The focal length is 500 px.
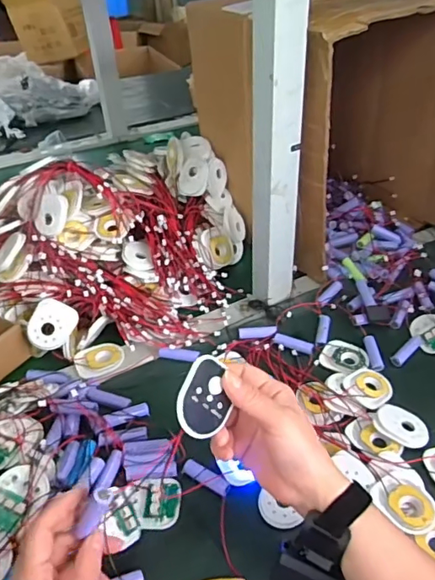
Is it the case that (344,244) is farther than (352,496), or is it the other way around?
(344,244)

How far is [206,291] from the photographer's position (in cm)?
70.3

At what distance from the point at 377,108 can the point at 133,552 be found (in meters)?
0.729

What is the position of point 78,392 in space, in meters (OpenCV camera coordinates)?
(-0.155, 0.115, 0.577)

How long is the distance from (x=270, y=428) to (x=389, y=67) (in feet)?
2.097

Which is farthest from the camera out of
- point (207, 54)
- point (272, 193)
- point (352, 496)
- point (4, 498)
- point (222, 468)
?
point (207, 54)

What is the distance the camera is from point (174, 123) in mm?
1204

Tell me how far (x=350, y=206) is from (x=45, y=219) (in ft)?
1.491

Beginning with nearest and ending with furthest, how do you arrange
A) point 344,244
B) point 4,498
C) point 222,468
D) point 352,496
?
point 352,496, point 4,498, point 222,468, point 344,244

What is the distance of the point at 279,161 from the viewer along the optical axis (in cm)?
56.1

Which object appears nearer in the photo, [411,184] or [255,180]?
[255,180]

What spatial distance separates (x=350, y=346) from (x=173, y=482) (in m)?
0.268

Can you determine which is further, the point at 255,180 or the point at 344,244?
the point at 344,244

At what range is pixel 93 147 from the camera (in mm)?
1169

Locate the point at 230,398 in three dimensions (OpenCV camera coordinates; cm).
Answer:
(1.1, 8.3, 38.3)

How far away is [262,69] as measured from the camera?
0.510 meters

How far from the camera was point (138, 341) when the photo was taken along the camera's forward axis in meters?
0.630

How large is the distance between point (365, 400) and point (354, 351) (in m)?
0.076

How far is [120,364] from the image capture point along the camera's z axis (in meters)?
0.620

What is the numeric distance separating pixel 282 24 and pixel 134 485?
46.3 centimetres

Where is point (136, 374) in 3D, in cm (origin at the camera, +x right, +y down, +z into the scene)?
(-9.9, 10.5, 63.0)

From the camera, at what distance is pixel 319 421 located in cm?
53.6

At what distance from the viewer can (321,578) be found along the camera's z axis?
1.259 feet
